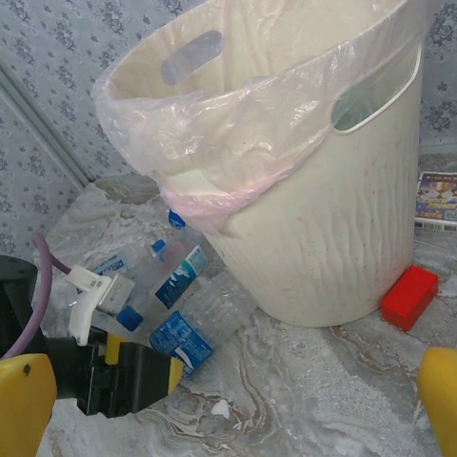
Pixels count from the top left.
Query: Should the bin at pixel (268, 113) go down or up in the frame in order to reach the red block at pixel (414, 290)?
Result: down
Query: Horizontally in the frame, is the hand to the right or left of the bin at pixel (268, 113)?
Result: left
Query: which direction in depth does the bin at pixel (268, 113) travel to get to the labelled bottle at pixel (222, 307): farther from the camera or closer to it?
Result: farther
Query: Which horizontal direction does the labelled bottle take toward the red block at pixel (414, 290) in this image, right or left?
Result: right
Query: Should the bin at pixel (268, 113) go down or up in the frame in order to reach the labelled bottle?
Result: down
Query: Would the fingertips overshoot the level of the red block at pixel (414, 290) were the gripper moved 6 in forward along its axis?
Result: nope
